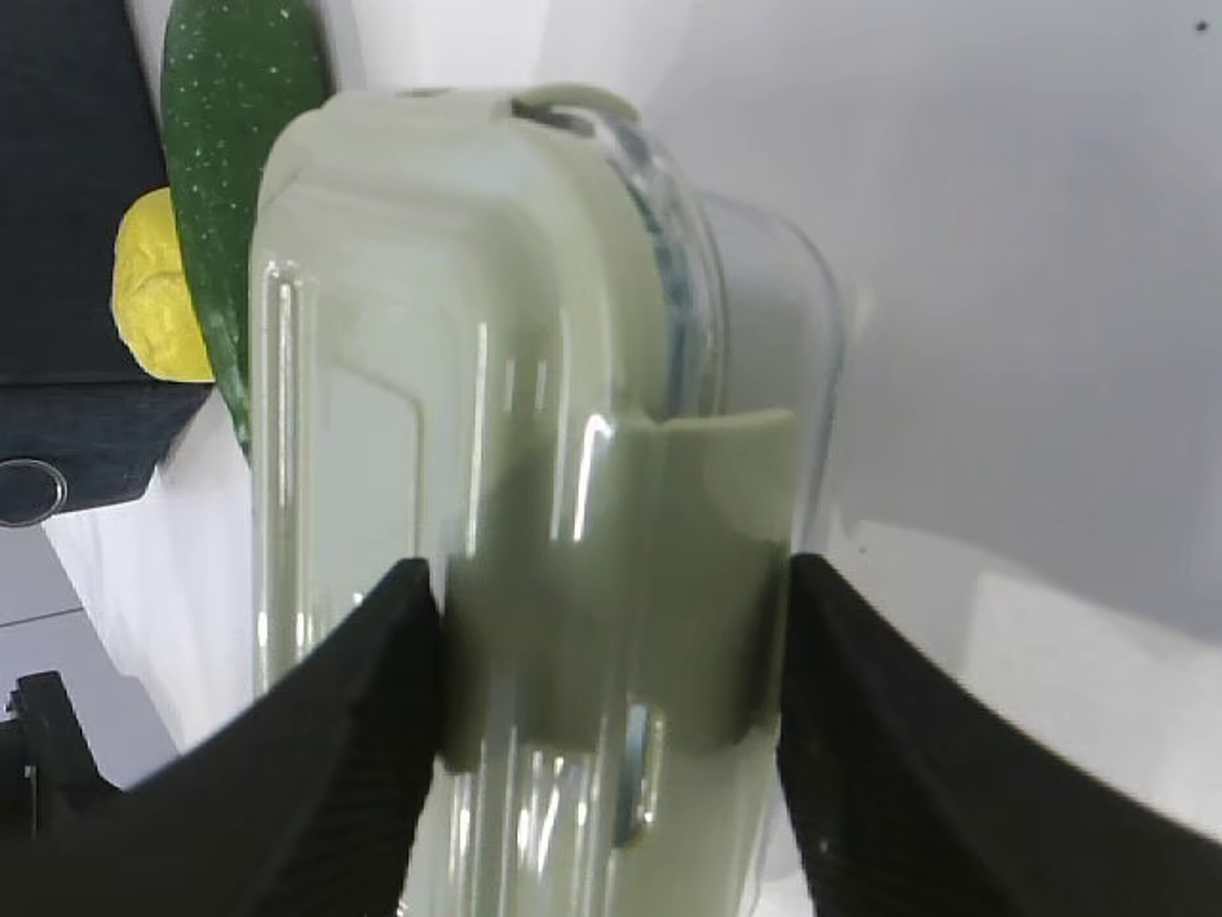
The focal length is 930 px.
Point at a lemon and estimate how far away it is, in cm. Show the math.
Position in the image: (163, 287)
Edges: (130, 207), (171, 380)
Span in the image = √((171 − 130)² + (380 − 207)²) = 178 px
Physical span ≈ 5.2 cm
Depth = focal length × physical span ÷ span in the image = 930 × 5.2 ÷ 178 = 27.2 cm
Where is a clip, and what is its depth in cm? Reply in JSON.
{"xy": [621, 575], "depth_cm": 9.1}
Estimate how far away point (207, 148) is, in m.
0.238
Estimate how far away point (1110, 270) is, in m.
0.109
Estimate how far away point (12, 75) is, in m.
0.335
